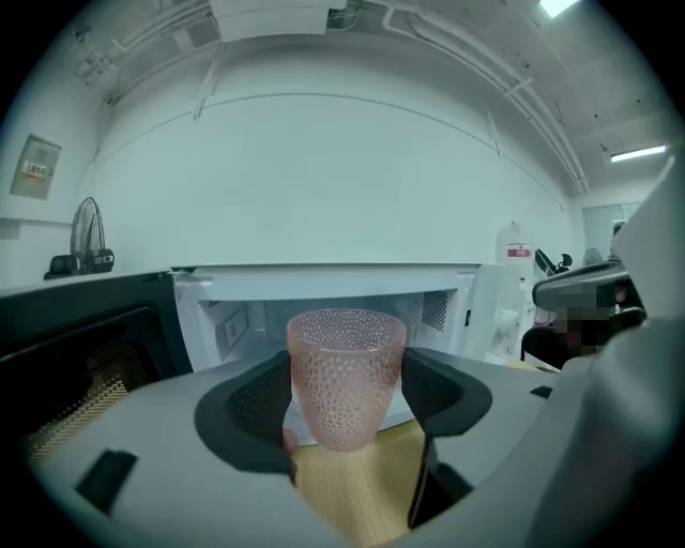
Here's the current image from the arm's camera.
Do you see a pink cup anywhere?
yep
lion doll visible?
nope
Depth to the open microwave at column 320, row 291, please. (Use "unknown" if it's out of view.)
135 millimeters
